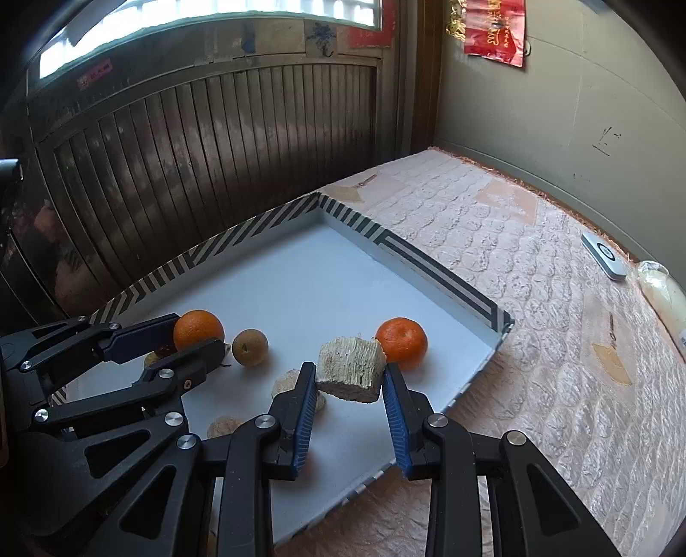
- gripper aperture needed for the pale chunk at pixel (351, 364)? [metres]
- Roughly 0.028 metres.
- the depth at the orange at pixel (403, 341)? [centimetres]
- Approximately 15.2 centimetres.
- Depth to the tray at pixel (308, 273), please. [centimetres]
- About 23.0 centimetres from the camera.
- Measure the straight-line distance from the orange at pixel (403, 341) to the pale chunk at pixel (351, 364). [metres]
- Best guess: 0.055 metres.
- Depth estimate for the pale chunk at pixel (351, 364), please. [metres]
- That's 0.108 metres.
